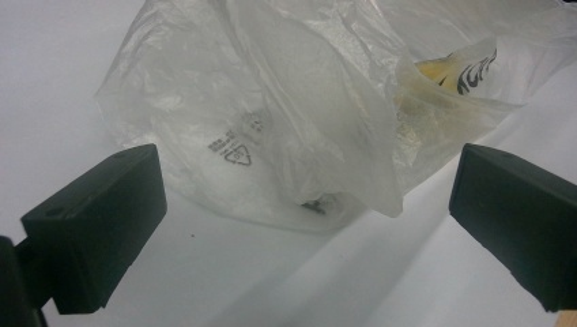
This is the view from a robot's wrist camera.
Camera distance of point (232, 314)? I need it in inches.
5.1
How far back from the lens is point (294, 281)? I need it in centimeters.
14.3
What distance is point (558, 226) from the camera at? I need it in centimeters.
6.1
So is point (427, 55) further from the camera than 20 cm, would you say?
yes
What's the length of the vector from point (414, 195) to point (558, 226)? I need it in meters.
0.135
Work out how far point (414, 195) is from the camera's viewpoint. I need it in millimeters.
193
